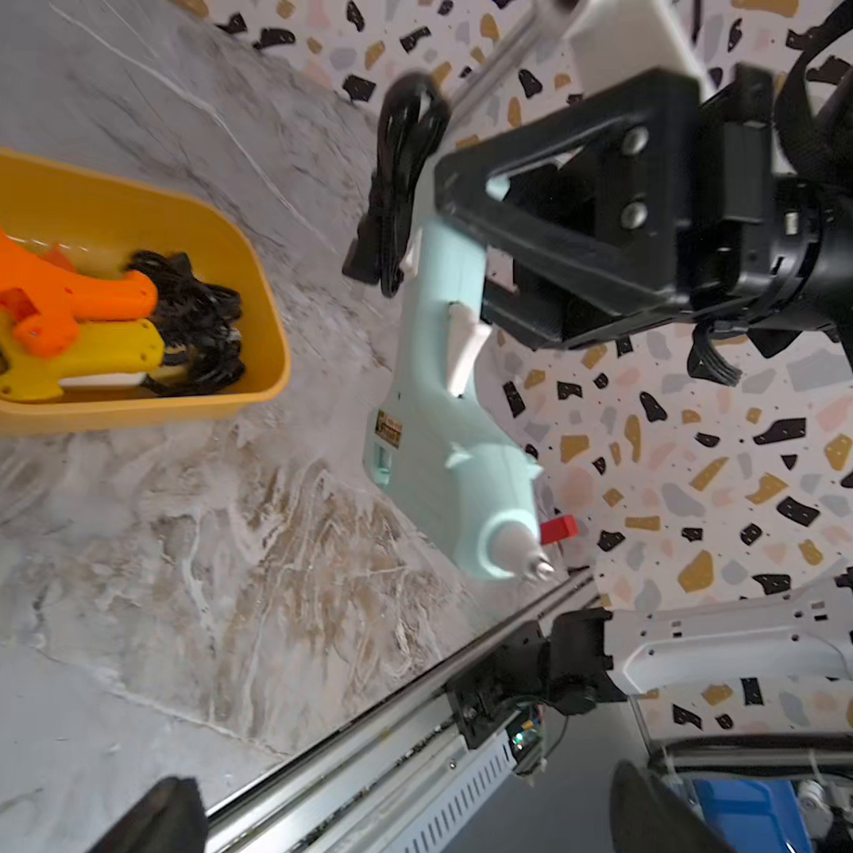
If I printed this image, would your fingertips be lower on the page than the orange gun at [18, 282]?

Yes.

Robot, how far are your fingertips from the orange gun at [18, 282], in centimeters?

The orange gun at [18, 282] lies roughly 33.7 cm from the fingertips.

